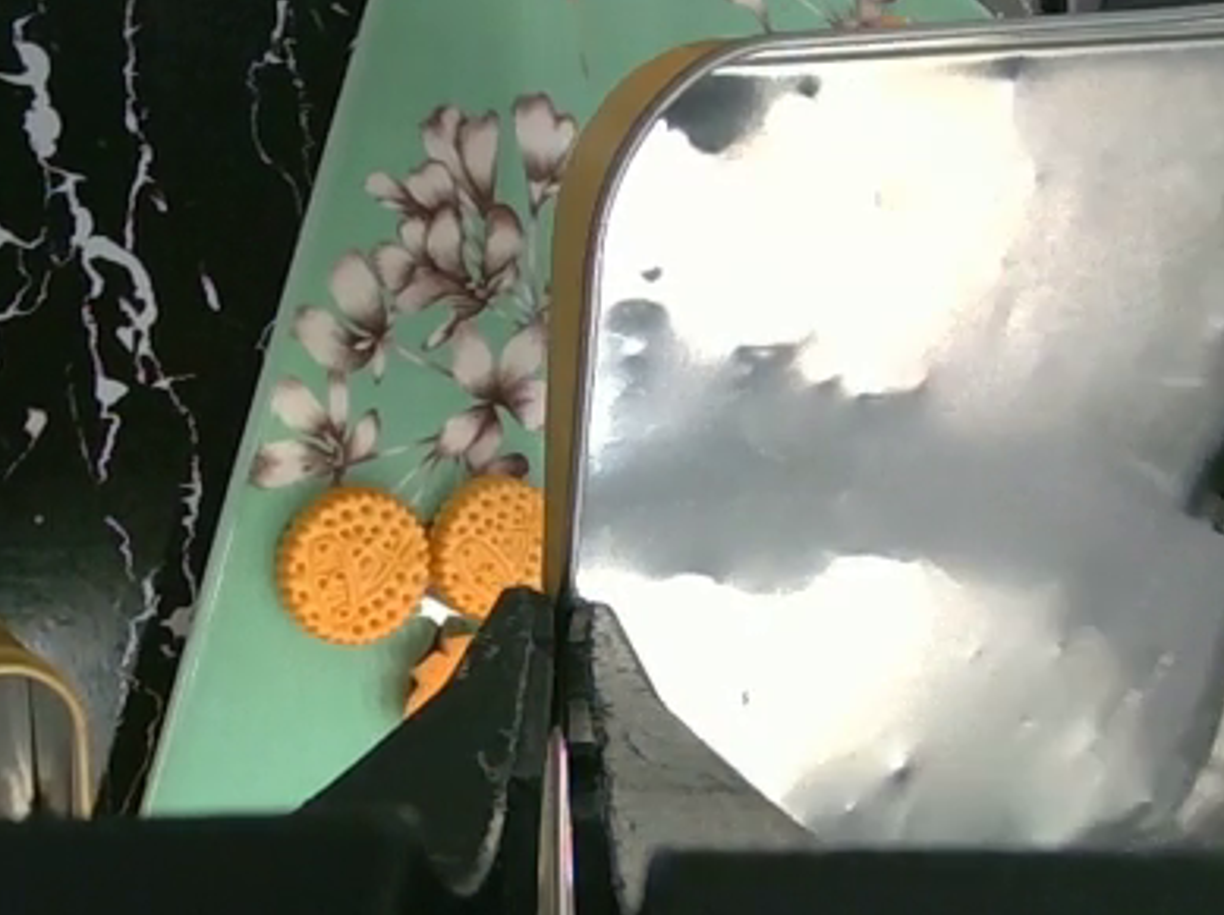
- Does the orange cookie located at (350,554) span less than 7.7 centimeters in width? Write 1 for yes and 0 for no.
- 1
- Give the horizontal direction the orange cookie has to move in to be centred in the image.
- right
